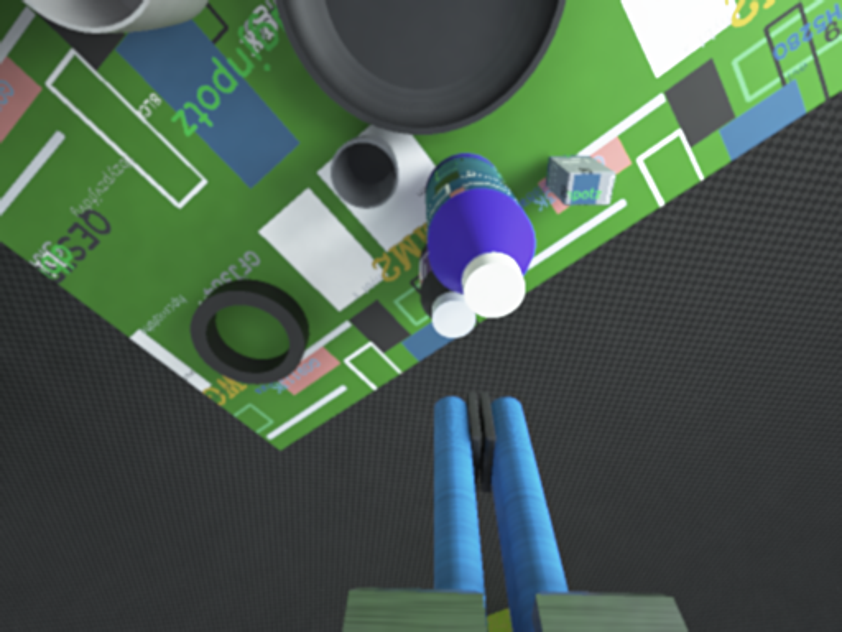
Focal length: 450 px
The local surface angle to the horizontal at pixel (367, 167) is 0°.
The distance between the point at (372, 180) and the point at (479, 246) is 16.4cm.
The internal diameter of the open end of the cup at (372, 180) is 4.4cm.
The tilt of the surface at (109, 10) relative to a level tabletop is 84°.
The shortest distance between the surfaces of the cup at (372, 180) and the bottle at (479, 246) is 2.4cm.
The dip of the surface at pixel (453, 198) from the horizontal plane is 89°.
